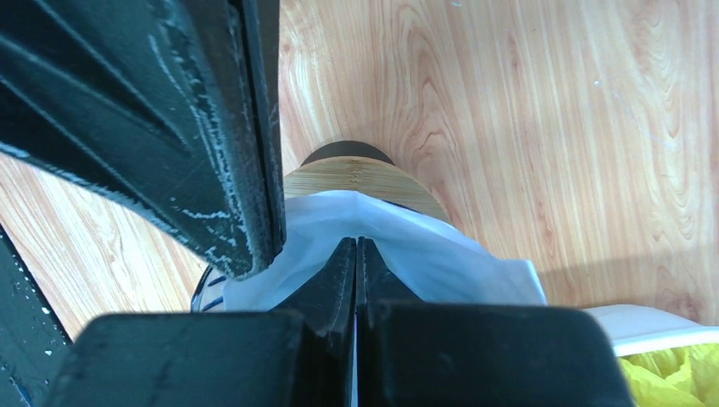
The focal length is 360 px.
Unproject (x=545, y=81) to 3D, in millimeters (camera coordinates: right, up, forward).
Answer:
(147, 93, 280)

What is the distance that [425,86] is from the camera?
11.03 inches

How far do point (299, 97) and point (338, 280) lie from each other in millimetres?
216

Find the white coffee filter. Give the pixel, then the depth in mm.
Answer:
(424, 254), 104 mm

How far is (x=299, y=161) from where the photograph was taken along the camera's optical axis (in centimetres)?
29.5

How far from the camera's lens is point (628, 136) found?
291mm

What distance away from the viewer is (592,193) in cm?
30.4

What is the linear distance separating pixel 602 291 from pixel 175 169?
14.82 inches

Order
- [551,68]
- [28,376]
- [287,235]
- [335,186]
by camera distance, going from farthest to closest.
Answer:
[28,376] → [551,68] → [335,186] → [287,235]

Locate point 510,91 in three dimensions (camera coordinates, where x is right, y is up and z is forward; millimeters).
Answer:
(121, 85, 282)

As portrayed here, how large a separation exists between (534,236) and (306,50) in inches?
9.58

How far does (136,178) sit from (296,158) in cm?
22.5

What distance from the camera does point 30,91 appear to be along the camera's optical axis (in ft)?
0.203

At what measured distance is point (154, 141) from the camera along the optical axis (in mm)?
64

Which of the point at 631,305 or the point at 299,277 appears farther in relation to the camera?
the point at 631,305

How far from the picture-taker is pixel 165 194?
7.2 centimetres

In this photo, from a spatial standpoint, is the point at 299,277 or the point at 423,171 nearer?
the point at 299,277

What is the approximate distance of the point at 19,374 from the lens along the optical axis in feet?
1.117
